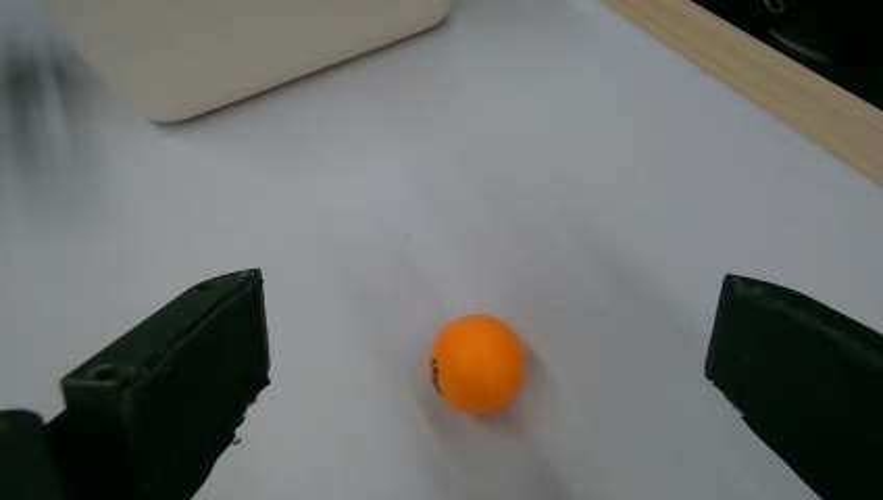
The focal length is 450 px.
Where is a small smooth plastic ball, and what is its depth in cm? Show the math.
Pixel: (477, 365)
Edge pixels: (477, 315), (477, 415)
Span in the image = 415 - 315 = 100 px
Physical span ≈ 3.9 cm
Depth = focal length × physical span / span in the image = 450 × 3.9 / 100 = 17.6 cm
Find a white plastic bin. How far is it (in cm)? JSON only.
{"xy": [250, 48], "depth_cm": 27.4}
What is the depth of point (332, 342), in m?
0.215
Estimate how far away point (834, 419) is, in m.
0.066
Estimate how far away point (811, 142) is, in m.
0.276
